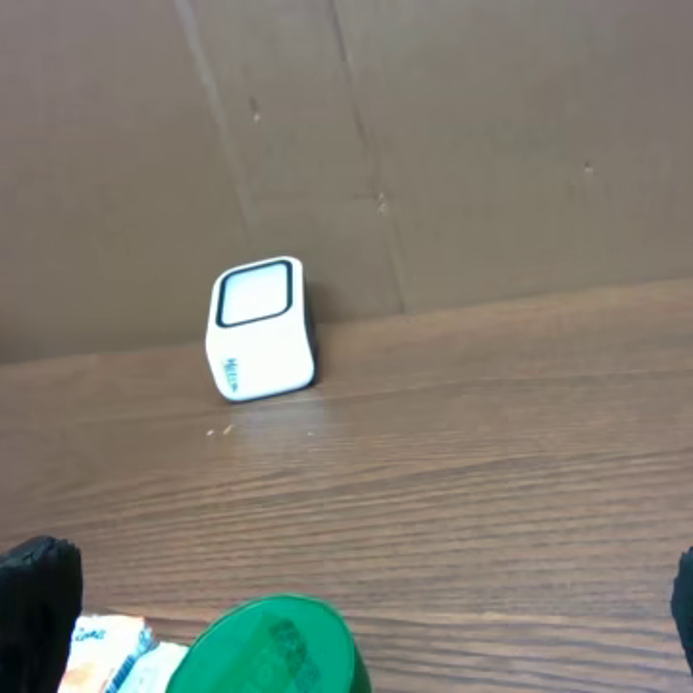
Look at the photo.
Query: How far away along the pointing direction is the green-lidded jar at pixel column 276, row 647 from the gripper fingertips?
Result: 0.070 meters.
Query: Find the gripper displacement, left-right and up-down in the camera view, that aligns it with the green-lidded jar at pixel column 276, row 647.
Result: Left: 0.034 meters, down: 0.102 meters.
